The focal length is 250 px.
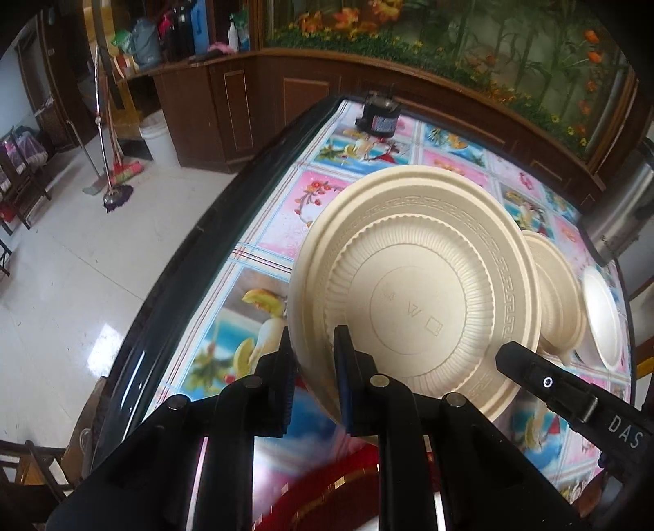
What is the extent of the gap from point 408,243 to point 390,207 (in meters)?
0.027

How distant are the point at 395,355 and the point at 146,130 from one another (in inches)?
71.99

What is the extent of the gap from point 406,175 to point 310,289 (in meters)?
0.080

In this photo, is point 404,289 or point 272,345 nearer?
point 404,289

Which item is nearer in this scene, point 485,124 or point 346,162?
point 346,162

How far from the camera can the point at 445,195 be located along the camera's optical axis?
128 millimetres

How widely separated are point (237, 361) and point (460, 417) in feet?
0.540

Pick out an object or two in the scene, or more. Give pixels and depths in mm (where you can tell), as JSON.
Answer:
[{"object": "beige plate", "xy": [413, 306], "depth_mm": 146}, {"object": "table", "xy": [262, 229], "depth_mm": 247}, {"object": "bowl", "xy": [560, 294]}]

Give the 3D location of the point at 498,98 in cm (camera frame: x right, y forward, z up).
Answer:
(80.6, 68.3, 74.3)

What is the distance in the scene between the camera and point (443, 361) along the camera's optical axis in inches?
5.35

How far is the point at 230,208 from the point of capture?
258mm

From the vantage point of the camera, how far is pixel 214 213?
25.5cm

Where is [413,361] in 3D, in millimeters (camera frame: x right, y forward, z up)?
(60, 138, -57)

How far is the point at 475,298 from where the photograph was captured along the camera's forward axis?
0.140 m

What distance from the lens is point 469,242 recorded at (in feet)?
0.457

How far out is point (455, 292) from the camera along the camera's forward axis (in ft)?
0.479

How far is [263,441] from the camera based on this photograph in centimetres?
15.0

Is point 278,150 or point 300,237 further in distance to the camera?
point 278,150
